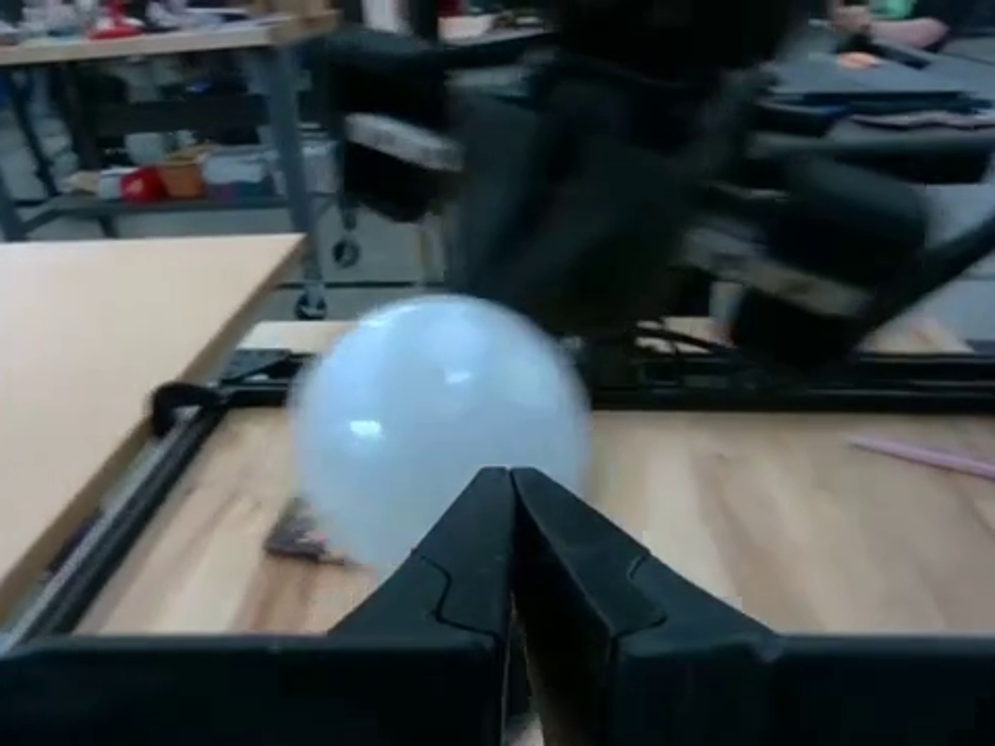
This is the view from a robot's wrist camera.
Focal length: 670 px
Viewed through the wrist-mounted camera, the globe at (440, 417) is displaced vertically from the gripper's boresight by 0.6cm up.
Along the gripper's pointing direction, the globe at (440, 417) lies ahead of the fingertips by 1.9cm.
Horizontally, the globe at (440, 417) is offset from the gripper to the left.
